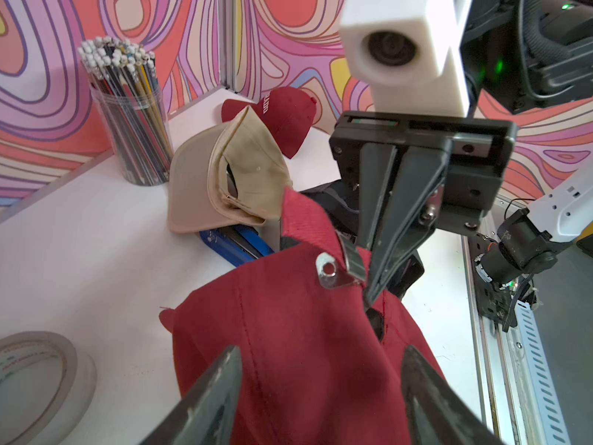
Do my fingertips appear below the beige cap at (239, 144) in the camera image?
yes

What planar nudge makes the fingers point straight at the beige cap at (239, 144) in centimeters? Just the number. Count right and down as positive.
[-14, 0]

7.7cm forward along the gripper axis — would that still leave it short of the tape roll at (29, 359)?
yes

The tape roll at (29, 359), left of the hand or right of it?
left

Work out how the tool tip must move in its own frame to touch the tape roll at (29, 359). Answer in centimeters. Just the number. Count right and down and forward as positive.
[-29, 14, 10]

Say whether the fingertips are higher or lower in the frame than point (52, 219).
lower

